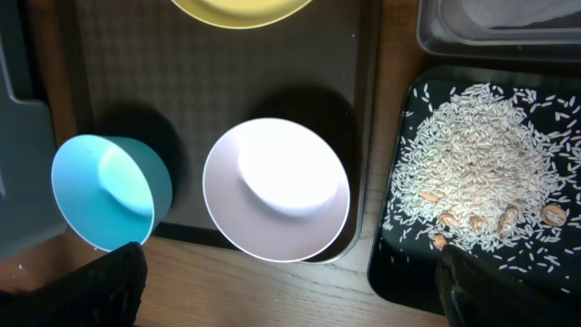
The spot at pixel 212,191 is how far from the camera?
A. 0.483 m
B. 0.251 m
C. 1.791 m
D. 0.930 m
B. 0.251 m

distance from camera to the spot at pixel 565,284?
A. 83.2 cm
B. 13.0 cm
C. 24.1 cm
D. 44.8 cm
C. 24.1 cm

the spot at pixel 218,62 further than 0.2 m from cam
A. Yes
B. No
A. Yes

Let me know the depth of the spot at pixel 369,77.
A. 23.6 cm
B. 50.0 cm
A. 23.6 cm

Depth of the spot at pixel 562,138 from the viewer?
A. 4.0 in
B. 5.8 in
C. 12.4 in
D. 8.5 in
D. 8.5 in

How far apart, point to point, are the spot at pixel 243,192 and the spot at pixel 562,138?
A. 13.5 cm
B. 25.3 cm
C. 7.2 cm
B. 25.3 cm

